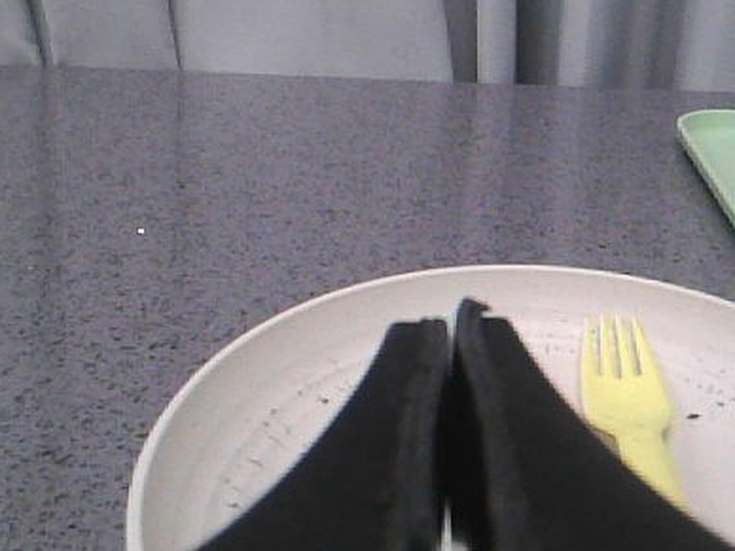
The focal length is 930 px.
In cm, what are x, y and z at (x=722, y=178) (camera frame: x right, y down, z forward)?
(18.4, -4.9, 46.7)

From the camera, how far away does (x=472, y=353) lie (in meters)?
0.110

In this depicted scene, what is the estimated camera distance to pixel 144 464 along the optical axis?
224mm

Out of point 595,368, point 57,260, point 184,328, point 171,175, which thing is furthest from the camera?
point 171,175

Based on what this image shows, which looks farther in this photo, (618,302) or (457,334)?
(618,302)

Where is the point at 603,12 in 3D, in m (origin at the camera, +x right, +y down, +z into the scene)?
(0.167, -0.186, 0.633)

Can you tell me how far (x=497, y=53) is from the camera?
64.5 centimetres

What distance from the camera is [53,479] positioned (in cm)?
27.0

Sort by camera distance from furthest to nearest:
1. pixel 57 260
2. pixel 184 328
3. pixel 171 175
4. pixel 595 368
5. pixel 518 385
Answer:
pixel 171 175 → pixel 57 260 → pixel 184 328 → pixel 595 368 → pixel 518 385

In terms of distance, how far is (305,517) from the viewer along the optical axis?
0.248 ft

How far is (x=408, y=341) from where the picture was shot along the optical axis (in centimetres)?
11.3

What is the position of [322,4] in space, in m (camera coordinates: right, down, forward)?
(-0.032, -0.189, 0.638)

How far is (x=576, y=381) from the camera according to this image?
30.0cm

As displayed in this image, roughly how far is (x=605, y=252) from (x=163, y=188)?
0.215 m

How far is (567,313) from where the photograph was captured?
316 mm

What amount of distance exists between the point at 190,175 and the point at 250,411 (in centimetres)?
23.3

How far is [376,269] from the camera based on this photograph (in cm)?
38.1

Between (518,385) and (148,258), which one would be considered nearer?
(518,385)

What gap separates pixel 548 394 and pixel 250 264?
0.297 meters

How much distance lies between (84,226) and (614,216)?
24.0cm

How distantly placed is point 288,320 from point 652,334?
0.393ft

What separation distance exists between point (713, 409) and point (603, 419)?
39mm

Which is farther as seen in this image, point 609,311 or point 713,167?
point 713,167
